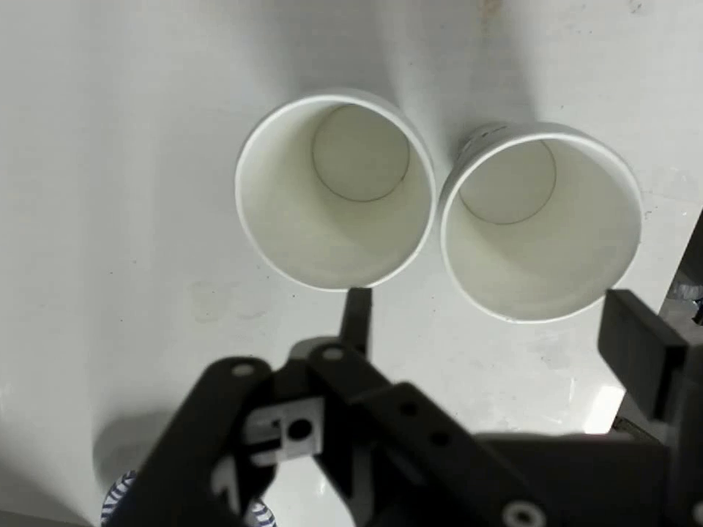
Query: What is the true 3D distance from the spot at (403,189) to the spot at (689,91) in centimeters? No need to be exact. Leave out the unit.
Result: 19
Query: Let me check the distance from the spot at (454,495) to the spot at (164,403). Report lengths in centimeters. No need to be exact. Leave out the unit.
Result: 44
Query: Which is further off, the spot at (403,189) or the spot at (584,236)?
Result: spot at (403,189)
